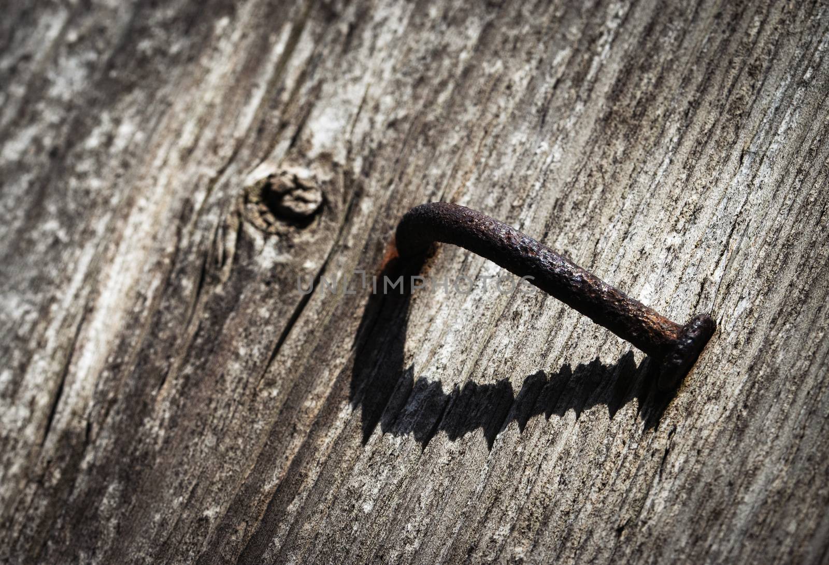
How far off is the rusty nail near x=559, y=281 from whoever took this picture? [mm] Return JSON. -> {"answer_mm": 92}
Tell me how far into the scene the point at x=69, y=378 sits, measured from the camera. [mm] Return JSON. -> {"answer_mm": 123}
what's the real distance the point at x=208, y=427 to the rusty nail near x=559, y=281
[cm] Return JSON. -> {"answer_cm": 5.4}
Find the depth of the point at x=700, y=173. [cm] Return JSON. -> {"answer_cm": 10.2}
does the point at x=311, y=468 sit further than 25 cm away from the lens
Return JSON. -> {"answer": false}
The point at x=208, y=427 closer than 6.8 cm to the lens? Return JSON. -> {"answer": false}
